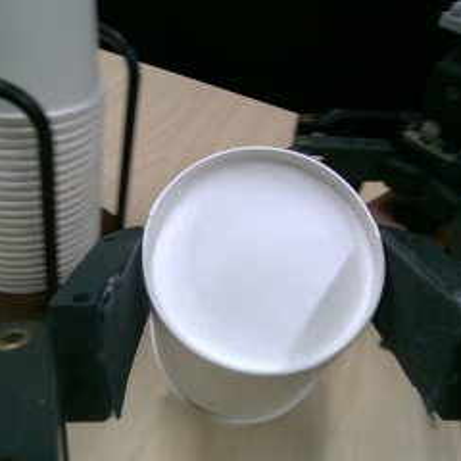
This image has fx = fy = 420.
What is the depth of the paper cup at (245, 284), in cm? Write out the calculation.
Physical span ~ 4.9 cm
Opposite edges: (150, 296), (383, 269)
Span in the image = sqrt((383 - 150)**2 + (296 - 269)**2) = 235 px
Depth = focal length * physical span / span in the image = 420 * 4.9 / 235 = 8.8 cm
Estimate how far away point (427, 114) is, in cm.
19.4
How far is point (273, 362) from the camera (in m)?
0.084
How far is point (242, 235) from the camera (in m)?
0.093
